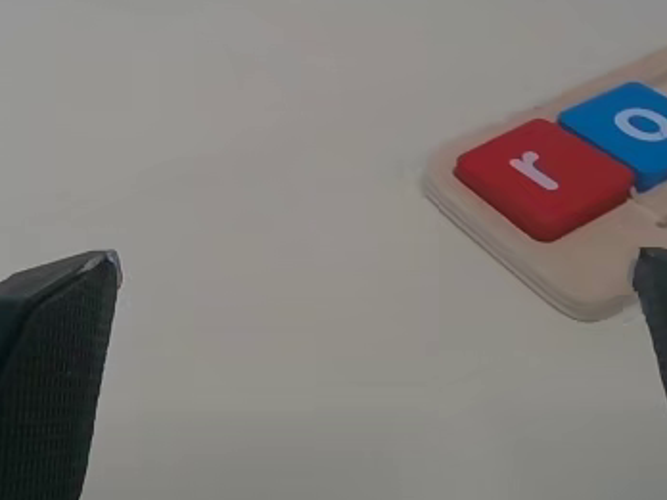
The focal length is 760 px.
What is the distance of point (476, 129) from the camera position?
0.21 m

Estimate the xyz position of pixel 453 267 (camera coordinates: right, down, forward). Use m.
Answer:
(0.026, 0.004, 0.169)

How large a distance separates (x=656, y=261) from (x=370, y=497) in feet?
0.20

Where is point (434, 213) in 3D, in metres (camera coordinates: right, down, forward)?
(0.024, -0.009, 0.183)

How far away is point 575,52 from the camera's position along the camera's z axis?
0.762ft

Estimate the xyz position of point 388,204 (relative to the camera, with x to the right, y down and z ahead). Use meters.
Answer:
(0.013, -0.011, 0.185)

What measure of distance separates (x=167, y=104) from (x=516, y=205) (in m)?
0.11

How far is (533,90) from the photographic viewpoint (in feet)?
0.72

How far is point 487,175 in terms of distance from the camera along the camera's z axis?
18.1 centimetres

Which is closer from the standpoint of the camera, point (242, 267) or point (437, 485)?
point (437, 485)

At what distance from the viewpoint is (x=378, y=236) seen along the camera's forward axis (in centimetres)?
17.6

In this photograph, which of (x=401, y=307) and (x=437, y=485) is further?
(x=401, y=307)

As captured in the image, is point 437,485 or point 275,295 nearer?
point 437,485

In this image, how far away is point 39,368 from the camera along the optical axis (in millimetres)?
75

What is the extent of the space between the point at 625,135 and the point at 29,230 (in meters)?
0.15

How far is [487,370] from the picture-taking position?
0.487ft

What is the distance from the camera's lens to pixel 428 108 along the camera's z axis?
21.3 centimetres

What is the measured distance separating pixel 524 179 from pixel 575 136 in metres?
0.02

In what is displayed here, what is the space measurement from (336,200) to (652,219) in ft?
0.24

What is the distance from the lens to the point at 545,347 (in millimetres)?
153

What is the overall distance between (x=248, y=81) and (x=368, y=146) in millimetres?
49
